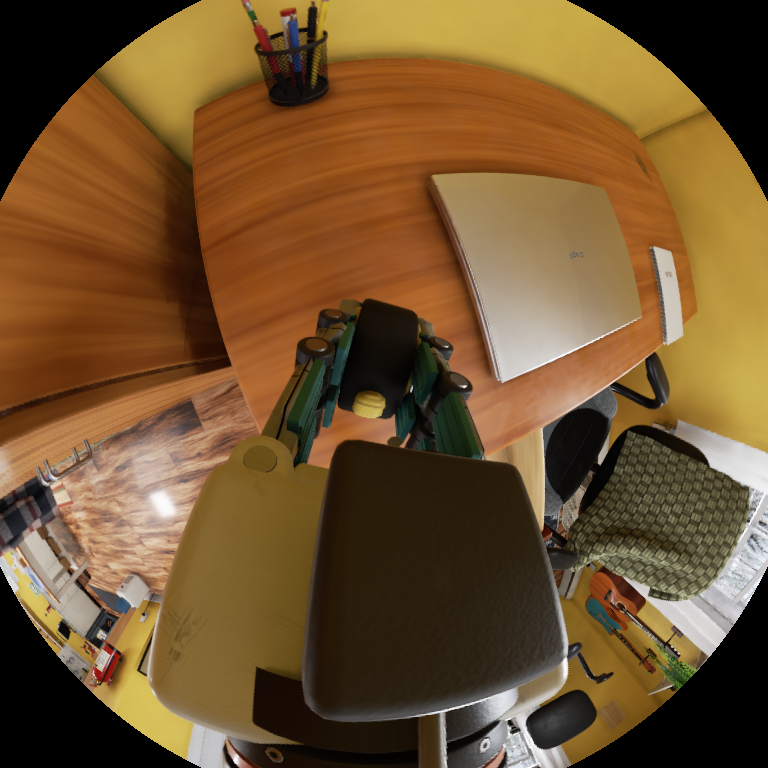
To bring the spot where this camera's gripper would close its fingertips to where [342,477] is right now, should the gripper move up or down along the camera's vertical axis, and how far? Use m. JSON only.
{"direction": "down", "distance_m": 0.027}

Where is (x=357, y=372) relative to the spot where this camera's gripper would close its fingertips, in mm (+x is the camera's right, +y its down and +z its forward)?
(-9, 10, -27)

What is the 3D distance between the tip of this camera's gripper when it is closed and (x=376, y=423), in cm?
11.6

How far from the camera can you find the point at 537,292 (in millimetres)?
226

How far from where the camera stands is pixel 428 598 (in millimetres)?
19

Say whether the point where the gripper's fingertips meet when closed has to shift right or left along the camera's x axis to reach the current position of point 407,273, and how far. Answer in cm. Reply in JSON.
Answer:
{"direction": "right", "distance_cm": 2.7}

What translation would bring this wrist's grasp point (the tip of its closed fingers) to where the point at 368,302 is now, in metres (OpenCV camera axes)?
(-0.004, -0.028, -0.018)

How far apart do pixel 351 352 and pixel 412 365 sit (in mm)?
31

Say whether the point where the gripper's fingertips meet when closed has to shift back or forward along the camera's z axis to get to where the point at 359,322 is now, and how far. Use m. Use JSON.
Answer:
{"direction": "back", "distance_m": 0.026}

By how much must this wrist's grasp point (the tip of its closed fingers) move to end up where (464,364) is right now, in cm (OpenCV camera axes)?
(8.6, -0.4, 10.3)

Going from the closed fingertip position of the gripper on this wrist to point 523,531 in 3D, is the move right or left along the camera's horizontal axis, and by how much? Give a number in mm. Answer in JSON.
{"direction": "right", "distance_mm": 23}

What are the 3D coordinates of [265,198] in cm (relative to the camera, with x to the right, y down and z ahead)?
(-12.3, -19.2, 19.6)

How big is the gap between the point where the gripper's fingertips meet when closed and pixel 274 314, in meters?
0.132

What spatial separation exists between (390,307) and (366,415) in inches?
2.31

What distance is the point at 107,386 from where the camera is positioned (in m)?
0.119

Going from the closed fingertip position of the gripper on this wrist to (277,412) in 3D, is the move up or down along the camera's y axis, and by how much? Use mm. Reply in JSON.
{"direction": "down", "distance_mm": 24}

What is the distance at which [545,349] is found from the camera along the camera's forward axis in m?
0.238

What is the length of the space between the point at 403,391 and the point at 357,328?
38mm

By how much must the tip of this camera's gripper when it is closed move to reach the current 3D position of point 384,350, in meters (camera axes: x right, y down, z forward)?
(0.004, 0.000, -0.027)

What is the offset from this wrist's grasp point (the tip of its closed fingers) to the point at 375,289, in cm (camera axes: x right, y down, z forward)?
(-0.4, -7.3, 8.0)
